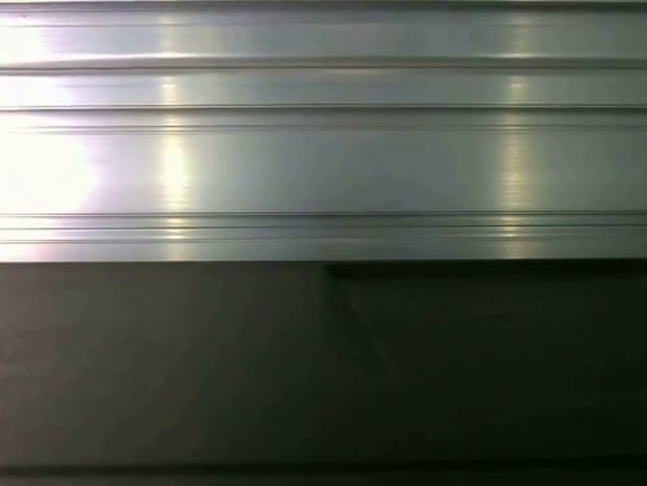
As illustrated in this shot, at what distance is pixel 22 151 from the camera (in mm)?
235

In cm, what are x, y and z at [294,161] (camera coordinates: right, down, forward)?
(-1.4, -3.8, 24.4)

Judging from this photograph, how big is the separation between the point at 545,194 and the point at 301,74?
13.1cm

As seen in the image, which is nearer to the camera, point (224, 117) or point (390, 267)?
point (224, 117)

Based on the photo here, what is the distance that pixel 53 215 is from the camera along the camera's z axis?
24.5cm

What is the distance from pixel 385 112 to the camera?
0.237 m

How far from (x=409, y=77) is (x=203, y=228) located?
118 mm

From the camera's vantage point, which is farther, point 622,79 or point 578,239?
point 578,239

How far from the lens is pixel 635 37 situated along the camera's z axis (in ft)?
0.734

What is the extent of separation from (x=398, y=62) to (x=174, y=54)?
0.097m

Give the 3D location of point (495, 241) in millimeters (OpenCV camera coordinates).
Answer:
(84, -1, 254)

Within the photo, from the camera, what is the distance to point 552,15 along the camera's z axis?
0.219m

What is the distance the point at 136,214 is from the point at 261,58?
0.308 ft

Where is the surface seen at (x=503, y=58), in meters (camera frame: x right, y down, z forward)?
(0.079, -0.081, 0.225)

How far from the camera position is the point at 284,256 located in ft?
0.822

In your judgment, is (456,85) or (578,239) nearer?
(456,85)

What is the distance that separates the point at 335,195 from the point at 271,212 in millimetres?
32

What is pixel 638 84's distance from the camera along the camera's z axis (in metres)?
0.233

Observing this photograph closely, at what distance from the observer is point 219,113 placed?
23.3 cm

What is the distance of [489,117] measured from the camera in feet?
0.788
